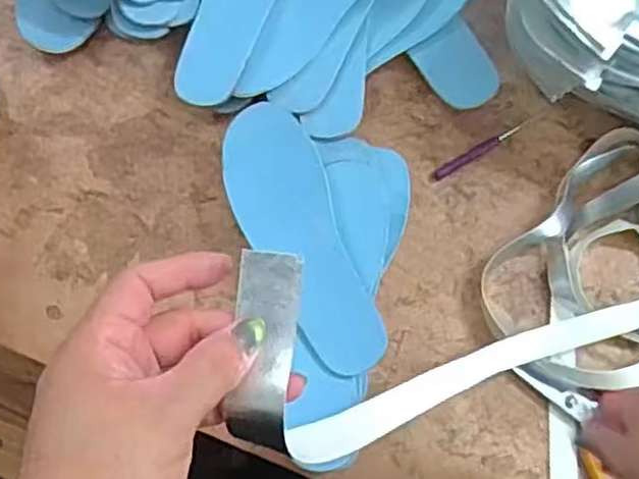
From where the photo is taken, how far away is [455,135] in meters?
0.711

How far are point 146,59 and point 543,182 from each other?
0.411 meters

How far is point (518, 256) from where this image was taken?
0.679 metres

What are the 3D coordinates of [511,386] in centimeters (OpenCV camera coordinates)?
(16.9, 13.0, 64.4)

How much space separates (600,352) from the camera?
0.662m

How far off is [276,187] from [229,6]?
0.639 ft

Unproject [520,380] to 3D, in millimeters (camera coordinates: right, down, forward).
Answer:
(177, 125, 643)

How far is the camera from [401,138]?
2.330 ft

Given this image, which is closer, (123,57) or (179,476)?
(179,476)

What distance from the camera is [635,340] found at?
2.133 ft

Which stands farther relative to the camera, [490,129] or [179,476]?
[490,129]

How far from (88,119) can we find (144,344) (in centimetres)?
47.6

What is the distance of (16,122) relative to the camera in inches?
27.81

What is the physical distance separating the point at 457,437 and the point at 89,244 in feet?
1.244

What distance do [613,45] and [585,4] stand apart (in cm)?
3.8

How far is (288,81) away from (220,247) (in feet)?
0.551

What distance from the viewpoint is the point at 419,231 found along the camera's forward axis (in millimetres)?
686

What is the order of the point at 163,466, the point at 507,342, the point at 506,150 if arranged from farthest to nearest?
the point at 506,150 > the point at 507,342 > the point at 163,466

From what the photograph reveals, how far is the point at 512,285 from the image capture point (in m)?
0.675

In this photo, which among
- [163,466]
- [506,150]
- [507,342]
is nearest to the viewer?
[163,466]

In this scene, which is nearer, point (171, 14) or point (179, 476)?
point (179, 476)

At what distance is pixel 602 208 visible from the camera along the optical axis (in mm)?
685

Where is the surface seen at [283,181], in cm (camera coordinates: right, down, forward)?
(-3.2, -5.1, 63.9)
